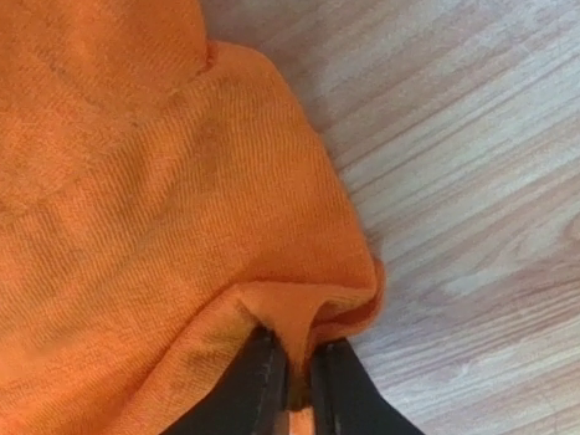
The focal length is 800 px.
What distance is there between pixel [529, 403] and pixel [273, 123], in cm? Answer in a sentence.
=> In the real scene, pixel [529, 403] and pixel [273, 123] are separated by 8.0 centimetres, point to point.
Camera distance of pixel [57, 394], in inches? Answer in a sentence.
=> Along the camera's viewing axis, pixel [57, 394] is 5.6 inches out.
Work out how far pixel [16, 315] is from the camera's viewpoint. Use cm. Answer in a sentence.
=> In camera coordinates, pixel [16, 315] has a depth of 13.4 centimetres.
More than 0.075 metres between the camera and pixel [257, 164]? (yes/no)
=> Yes
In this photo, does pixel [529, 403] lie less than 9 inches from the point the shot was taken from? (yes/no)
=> Yes
